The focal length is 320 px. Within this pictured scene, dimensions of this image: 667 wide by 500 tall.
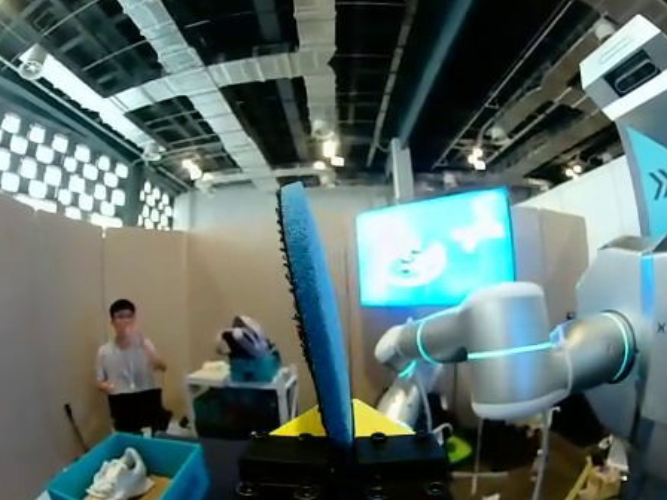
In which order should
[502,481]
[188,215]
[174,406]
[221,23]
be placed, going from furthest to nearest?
[188,215], [221,23], [174,406], [502,481]

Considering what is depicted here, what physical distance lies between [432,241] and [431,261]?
116 millimetres

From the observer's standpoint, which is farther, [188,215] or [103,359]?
[188,215]

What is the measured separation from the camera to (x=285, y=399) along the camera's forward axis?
1.93 meters

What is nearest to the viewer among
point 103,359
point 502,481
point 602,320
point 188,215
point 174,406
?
point 602,320

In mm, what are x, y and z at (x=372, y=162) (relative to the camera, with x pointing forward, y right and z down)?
(7107, 900, -2036)

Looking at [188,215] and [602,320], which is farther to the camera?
[188,215]

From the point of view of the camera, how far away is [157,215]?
264.50 inches

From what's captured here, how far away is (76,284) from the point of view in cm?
175.3

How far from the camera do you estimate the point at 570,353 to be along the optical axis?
1.081 feet

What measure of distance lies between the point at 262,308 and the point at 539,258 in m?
2.30

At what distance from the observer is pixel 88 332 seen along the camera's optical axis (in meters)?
1.81

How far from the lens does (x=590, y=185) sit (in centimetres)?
236.8

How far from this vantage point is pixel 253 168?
667.3 cm

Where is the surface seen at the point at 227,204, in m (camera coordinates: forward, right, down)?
(7.339, -2.587, -1.138)

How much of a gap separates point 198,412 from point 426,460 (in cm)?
245.8

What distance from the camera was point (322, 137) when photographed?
6017 millimetres

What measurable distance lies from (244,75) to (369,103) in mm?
2504

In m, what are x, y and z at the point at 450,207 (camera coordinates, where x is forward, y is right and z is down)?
(1.733, 0.673, -0.256)

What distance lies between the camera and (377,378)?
219.5 cm

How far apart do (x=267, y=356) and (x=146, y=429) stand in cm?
111.6

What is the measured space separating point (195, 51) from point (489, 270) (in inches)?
172.52

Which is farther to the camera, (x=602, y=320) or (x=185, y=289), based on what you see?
(x=185, y=289)
